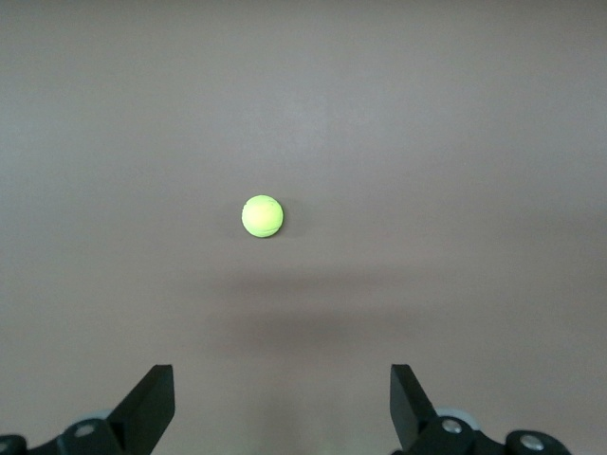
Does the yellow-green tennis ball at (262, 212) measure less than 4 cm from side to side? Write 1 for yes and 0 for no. 0
